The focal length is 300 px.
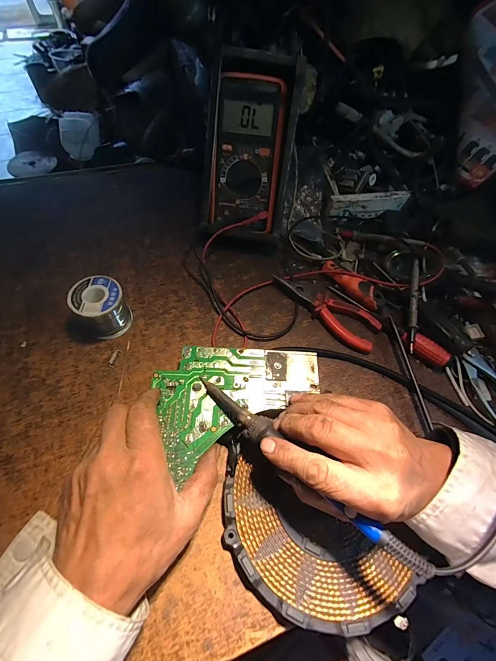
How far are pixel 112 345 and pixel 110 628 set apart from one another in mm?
237

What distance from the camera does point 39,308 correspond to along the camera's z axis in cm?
35.0

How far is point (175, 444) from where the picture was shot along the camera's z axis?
0.265 metres

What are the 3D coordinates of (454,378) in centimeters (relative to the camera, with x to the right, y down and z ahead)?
(24.7, 5.8, 35.7)

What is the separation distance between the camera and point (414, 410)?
0.333 meters

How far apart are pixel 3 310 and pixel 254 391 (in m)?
0.305

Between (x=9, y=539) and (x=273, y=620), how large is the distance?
222mm

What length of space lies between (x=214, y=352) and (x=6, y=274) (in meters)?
0.286

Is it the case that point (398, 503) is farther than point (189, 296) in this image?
No

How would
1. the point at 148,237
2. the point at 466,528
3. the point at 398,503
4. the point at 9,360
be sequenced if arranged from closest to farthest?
the point at 398,503
the point at 466,528
the point at 9,360
the point at 148,237

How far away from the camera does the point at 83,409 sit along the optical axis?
0.299 metres

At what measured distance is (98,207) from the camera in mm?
442

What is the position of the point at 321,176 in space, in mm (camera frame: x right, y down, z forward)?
(115, -241, 466)

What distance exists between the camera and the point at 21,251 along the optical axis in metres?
0.387

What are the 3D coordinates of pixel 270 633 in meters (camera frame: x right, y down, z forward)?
(0.017, 0.235, 0.231)

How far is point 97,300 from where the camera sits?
1.011 ft

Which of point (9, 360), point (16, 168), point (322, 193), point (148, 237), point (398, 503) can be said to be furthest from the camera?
point (16, 168)

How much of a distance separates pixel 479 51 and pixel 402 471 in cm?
65.6

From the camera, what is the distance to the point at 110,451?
21.4 centimetres

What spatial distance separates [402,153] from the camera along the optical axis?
46.0cm

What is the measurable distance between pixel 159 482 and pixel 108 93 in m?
1.959

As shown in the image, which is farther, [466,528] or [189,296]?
[189,296]

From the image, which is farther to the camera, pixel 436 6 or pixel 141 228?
pixel 436 6
